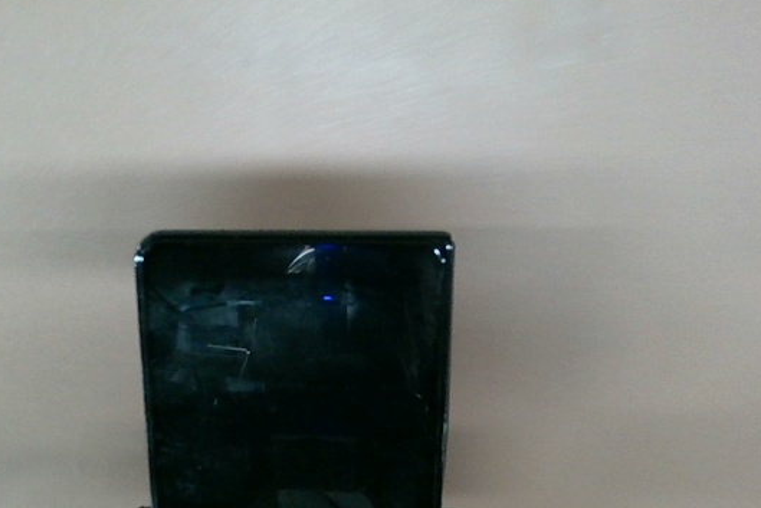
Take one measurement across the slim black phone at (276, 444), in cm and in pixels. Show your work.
Actual span ≈ 6.8 cm
Edge pixels: (148, 444), (443, 444)
Apparent span = 443 − 148 = 295 px
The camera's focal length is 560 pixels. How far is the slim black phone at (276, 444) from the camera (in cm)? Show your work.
Depth = focal length × actual span / apparent span = 560 × 6.8 / 295 = 12.9 cm
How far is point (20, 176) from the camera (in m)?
0.166
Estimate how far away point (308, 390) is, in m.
0.123
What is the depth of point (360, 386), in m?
0.123
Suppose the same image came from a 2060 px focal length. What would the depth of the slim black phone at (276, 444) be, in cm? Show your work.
Depth = focal length × actual span / apparent span = 2060 × 6.8 / 295 = 47.5 cm
